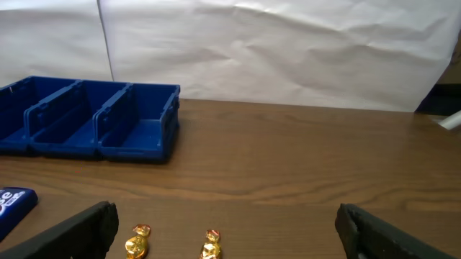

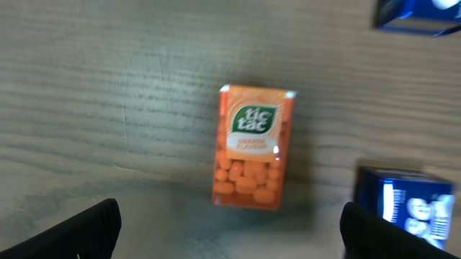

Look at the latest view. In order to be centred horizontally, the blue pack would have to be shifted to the left.
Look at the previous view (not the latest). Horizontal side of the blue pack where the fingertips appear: right
